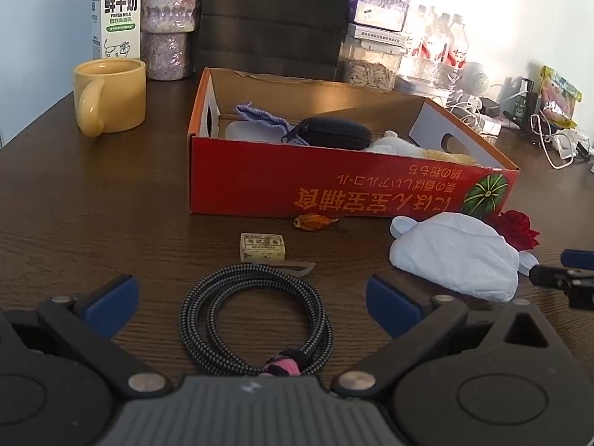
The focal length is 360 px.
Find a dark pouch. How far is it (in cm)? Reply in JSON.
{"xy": [328, 132], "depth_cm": 31.9}
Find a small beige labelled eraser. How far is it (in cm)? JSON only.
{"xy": [256, 247], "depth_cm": 25.4}
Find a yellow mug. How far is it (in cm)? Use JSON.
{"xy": [110, 86], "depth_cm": 38.4}
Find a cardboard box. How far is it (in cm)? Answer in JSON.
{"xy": [232, 177], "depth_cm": 27.8}
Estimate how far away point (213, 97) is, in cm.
44.8
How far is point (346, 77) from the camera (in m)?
0.631
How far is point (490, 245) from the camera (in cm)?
24.8
